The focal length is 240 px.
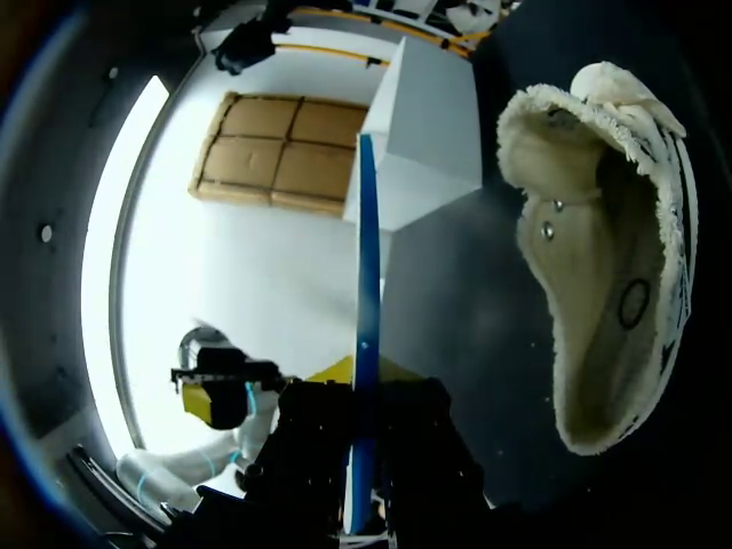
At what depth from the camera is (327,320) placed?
148.1 centimetres

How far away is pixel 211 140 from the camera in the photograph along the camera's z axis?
1.16m

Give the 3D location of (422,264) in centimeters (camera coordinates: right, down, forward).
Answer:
(10.4, -1.2, 44.1)

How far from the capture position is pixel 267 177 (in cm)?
126.3

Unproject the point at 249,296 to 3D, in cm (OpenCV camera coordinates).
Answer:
(-72.2, 15.7, 137.9)

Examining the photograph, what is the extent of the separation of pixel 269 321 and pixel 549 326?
4.856 feet

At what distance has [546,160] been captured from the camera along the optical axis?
0.258 feet

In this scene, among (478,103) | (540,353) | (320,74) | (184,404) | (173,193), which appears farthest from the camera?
(320,74)

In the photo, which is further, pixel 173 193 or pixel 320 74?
pixel 320 74

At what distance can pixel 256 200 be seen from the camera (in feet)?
4.28

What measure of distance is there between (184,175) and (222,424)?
1.76 metres

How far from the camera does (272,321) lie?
1407 mm

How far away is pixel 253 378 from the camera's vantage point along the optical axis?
0.24 m

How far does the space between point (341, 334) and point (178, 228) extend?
1.33 meters

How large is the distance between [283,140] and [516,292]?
1.50 metres

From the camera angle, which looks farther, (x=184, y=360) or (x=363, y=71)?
(x=363, y=71)

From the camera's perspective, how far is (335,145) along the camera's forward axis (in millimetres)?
1326
